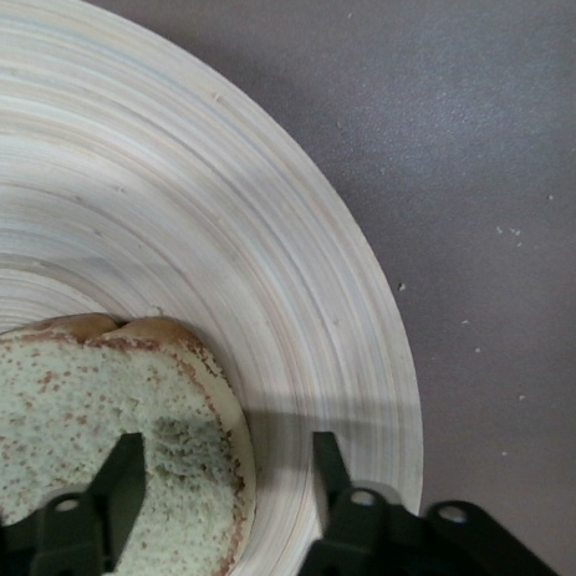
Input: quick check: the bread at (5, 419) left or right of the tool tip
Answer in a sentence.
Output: The lateral correction needed for the bread at (5, 419) is to the left.
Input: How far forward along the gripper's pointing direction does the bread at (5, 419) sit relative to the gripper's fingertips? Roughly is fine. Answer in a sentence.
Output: In the gripper's forward direction, the gap from the tips to the bread at (5, 419) measures 1 cm.
